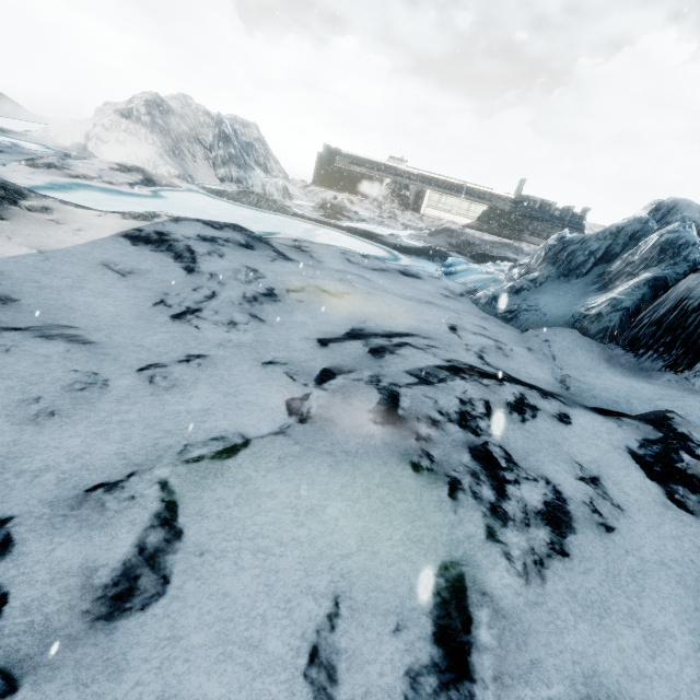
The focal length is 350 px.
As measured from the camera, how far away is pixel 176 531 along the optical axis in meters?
2.93

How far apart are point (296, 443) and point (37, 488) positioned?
2.34 meters

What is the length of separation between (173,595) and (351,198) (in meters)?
40.6

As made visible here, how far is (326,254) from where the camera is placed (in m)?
14.5

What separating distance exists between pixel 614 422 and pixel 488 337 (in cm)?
381

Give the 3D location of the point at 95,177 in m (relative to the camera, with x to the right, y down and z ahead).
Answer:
(-12.67, -8.58, 17.44)

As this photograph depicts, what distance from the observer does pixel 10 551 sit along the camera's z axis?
2441 millimetres

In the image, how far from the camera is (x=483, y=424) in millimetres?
4938

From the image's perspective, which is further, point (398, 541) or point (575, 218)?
point (575, 218)

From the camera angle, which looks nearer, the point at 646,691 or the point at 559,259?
the point at 646,691

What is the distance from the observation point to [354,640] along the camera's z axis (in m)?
2.57

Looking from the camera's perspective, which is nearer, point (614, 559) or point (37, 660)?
point (37, 660)

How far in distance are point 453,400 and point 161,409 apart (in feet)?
13.0

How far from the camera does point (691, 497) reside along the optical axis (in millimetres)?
4766

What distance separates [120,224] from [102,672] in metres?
10.7

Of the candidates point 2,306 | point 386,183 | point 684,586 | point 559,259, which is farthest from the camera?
point 386,183

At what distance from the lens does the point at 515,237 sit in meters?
41.3

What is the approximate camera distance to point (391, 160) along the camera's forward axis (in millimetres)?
45875

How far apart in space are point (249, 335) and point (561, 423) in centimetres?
555

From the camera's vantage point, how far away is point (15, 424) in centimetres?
343

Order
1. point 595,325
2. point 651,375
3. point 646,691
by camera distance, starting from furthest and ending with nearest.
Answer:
point 595,325 > point 651,375 > point 646,691

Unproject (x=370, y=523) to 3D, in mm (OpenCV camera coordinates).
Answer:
(201, 1724, 3480)

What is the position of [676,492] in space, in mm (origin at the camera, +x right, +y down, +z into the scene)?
(4482, 1959, 4805)
